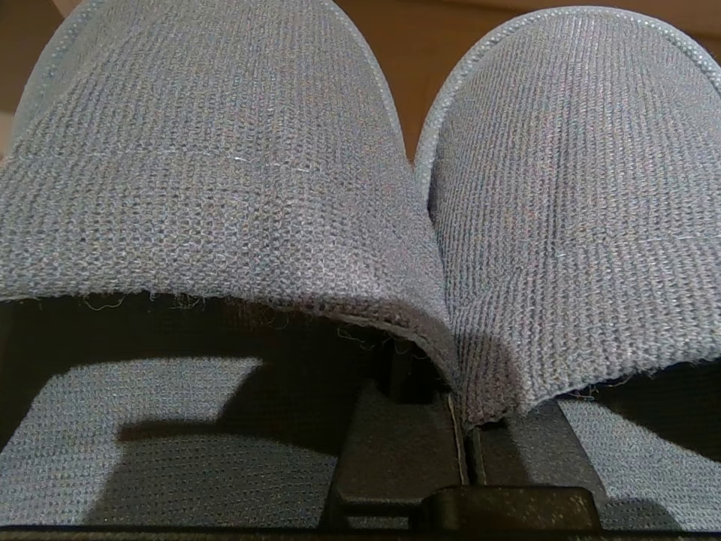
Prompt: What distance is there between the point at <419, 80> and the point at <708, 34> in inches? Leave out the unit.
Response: 22.0

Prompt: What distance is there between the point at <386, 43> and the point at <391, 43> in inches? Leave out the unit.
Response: 0.4

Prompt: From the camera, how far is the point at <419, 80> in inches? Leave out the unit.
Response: 33.6

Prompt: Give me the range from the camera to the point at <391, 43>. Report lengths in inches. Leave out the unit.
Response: 35.0

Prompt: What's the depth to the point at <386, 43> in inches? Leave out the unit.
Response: 35.0

